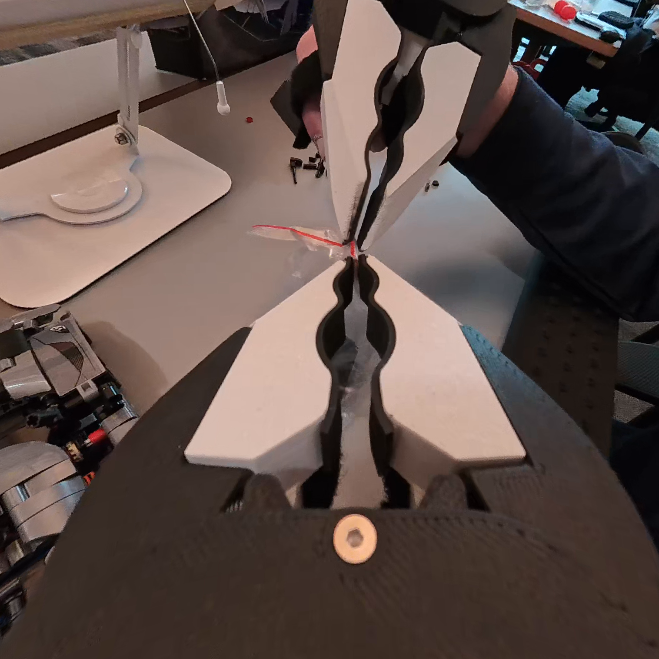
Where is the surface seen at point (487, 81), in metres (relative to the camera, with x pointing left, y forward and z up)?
(-0.071, 0.140, 0.111)

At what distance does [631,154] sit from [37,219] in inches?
20.50

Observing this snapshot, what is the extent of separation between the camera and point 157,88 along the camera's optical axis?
1.519 ft

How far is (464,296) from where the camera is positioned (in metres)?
0.346

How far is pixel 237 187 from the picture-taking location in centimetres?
38.4

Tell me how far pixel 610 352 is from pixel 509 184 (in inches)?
7.27

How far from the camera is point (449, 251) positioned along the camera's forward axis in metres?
0.377

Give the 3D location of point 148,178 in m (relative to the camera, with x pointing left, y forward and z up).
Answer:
(0.188, 0.370, 0.162)

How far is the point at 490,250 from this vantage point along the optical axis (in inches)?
15.18

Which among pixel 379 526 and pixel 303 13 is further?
pixel 303 13

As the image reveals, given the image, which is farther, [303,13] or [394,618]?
[303,13]

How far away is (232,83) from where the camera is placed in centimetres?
49.6

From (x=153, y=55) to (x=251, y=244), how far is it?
1.326 ft

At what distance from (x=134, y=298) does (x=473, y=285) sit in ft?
1.039

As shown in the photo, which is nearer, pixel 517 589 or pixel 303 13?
pixel 517 589

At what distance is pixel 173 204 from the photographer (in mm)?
355

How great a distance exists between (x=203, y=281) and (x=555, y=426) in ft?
0.987

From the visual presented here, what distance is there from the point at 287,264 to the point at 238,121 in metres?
0.250

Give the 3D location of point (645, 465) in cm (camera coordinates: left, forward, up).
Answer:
(-25.4, 27.3, -10.7)

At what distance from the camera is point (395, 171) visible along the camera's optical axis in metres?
0.136

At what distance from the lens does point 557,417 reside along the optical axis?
2.72 inches
